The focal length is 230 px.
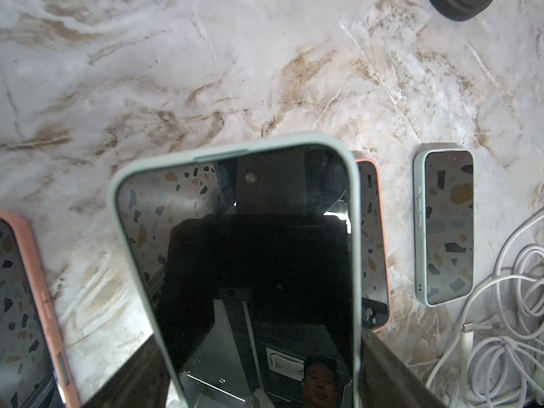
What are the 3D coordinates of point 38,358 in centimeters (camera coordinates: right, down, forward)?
(-13.8, 8.5, 12.6)

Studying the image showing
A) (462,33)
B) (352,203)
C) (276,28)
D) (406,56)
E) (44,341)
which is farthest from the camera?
(462,33)

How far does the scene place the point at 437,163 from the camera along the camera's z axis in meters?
0.234

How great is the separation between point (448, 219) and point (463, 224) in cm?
2.2

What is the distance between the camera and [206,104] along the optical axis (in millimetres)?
168

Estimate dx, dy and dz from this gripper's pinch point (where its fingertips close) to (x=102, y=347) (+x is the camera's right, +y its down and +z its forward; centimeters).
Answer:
(-11.0, 3.7, 5.3)

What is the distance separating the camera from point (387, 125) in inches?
8.91

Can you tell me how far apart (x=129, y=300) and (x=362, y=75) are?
0.256m

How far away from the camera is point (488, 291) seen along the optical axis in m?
0.283

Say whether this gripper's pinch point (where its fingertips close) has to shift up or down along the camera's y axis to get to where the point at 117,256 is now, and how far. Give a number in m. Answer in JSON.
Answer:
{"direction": "up", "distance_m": 0.020}

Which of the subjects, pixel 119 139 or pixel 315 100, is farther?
pixel 315 100

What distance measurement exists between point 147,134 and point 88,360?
0.147 m

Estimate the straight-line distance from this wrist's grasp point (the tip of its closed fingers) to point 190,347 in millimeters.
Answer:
30

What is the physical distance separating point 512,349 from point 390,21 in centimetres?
38.3

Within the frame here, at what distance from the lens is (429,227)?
9.18 inches

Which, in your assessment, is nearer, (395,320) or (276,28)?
(276,28)

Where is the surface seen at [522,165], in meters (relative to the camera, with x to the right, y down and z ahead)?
(0.310, -0.045, 0.300)

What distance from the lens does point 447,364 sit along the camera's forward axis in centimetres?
26.2

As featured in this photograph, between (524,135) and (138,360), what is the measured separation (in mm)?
439

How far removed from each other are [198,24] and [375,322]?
0.272 m

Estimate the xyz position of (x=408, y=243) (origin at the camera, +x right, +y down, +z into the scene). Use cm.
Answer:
(13.9, 3.9, 23.9)

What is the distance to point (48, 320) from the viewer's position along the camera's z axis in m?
0.128

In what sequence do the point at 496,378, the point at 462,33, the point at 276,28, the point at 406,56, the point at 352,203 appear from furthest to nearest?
the point at 496,378 → the point at 462,33 → the point at 406,56 → the point at 276,28 → the point at 352,203

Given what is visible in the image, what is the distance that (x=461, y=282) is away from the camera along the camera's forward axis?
25.0cm

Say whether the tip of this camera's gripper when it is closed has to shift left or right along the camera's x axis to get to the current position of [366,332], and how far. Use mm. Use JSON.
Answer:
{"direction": "right", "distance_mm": 40}

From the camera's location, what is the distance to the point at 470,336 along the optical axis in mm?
264
